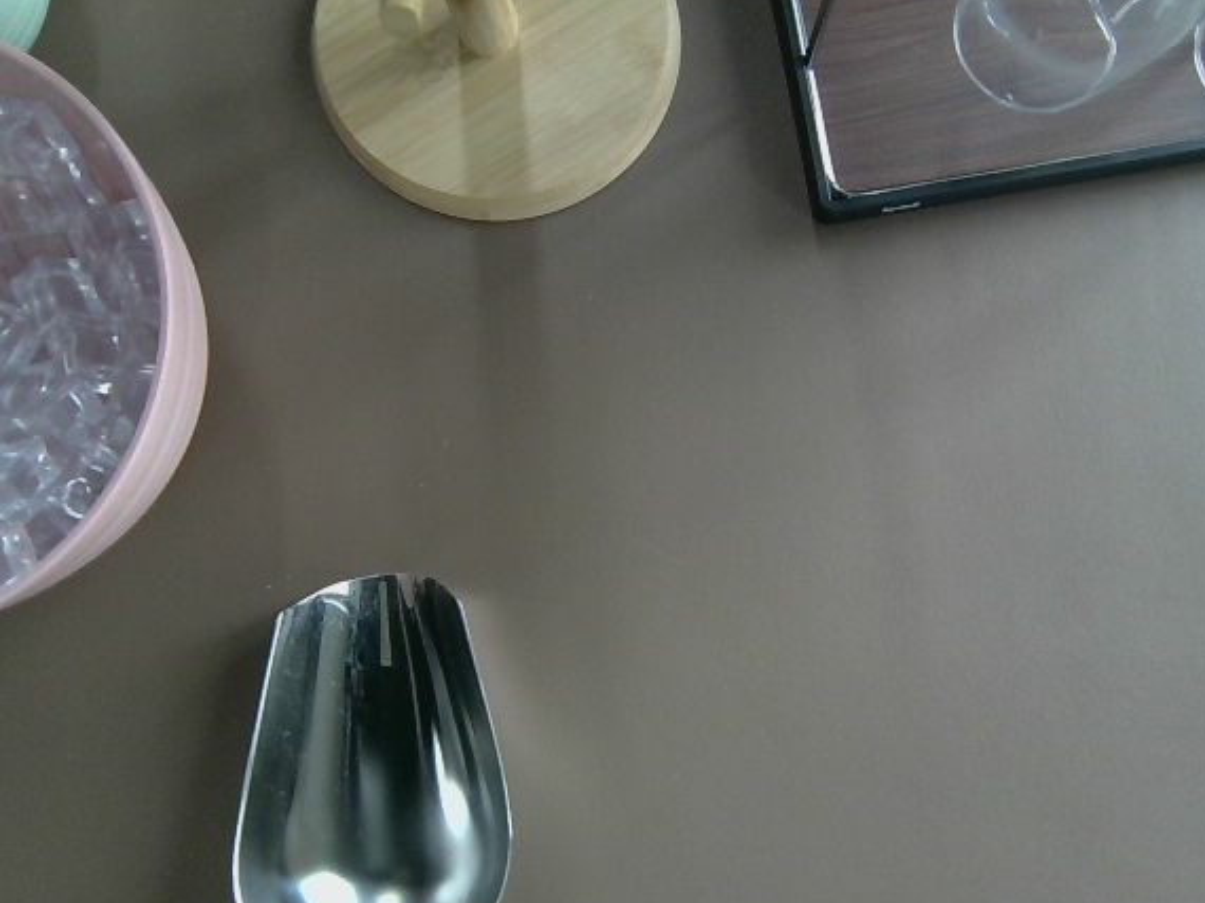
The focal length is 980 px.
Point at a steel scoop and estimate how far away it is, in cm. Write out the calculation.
Position in the image: (368, 823)
Edges: (244, 784), (504, 784)
Span in the image = 504 - 244 = 260 px
Real span ≈ 9.4 cm
Depth = focal length * real span / span in the image = 980 * 9.4 / 260 = 35.4 cm
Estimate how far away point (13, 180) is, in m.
0.351
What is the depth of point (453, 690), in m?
0.367
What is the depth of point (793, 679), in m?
0.392
